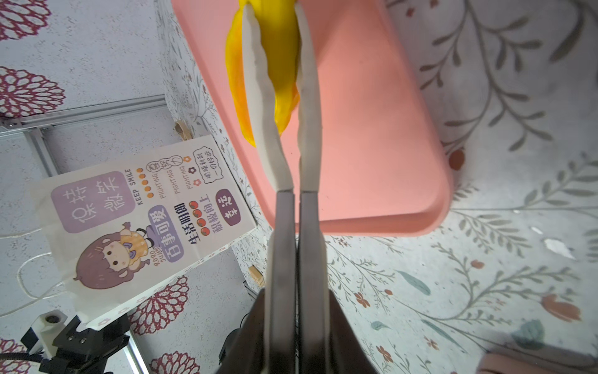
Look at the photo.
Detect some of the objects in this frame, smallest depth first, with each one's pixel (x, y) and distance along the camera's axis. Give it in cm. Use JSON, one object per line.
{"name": "pink plastic tray", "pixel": [385, 171], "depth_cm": 14.4}
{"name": "white sticker-covered box", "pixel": [117, 233], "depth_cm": 32.9}

